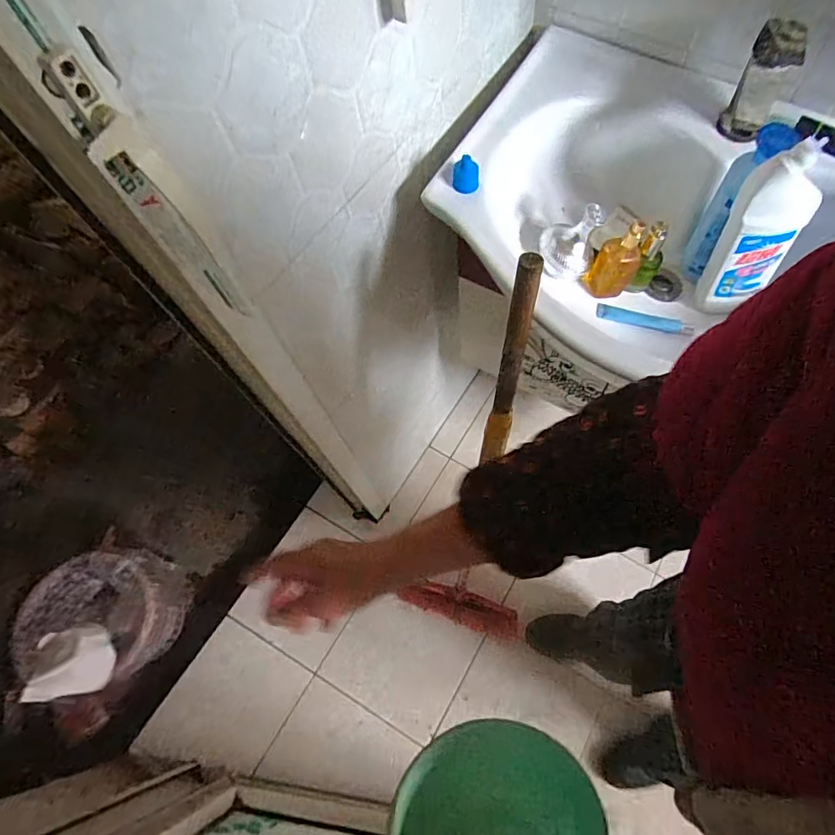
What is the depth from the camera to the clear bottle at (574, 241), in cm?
67.5
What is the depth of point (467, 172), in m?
0.597
